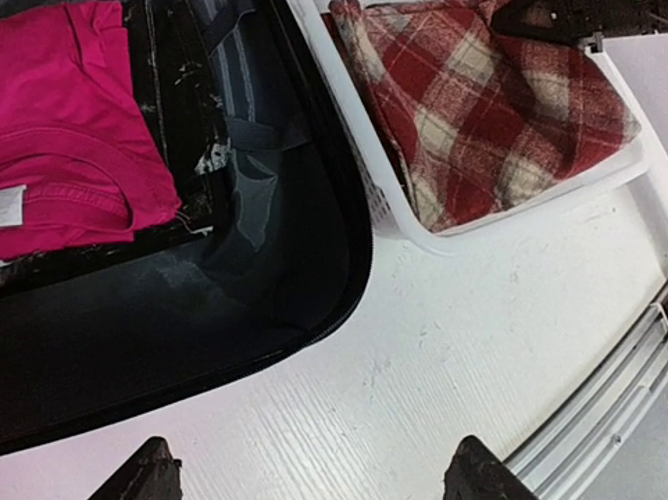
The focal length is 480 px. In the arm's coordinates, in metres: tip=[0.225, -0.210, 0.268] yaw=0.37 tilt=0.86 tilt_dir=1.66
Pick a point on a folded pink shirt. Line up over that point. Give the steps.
Folded pink shirt: pixel (13, 160)
Where the gripper would land: (206, 414)
Gap right in the image: about -0.154 m
Gap up in the image: about 0.152 m
Image right, in the arm's axes = (cos(yaw), sin(yaw)) = (cos(0.37), sin(0.37)) = (0.932, 0.362)
Image up, in the arm's axes = (-sin(yaw), cos(yaw)) = (-0.362, 0.932)
Move = gap right * image right + gap up * image up = -0.154 * (0.932, 0.362) + 0.152 * (-0.362, 0.932) = (-0.199, 0.086) m
Target = tip + move = (0.225, -0.210) + (-0.199, 0.086) = (0.026, -0.124) m
Length of the move = sqrt((-0.199)^2 + 0.086^2) = 0.217 m
Lined up before moving (within 0.02 m)? 0.217 >= 0.02, so no
